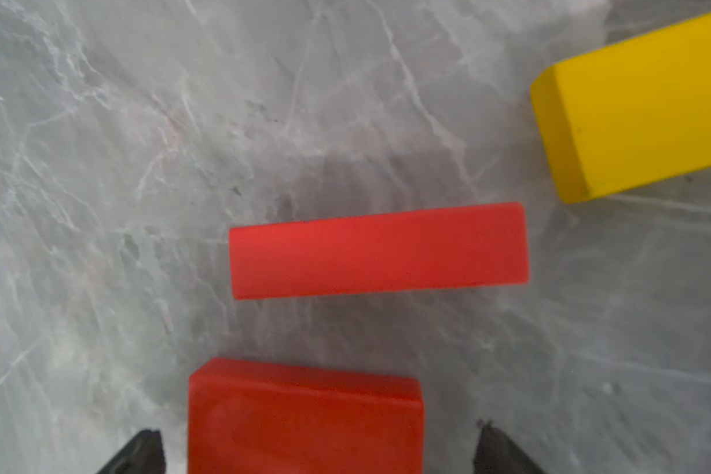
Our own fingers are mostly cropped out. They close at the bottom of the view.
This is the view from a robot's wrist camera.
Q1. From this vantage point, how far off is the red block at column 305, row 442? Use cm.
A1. 10 centimeters

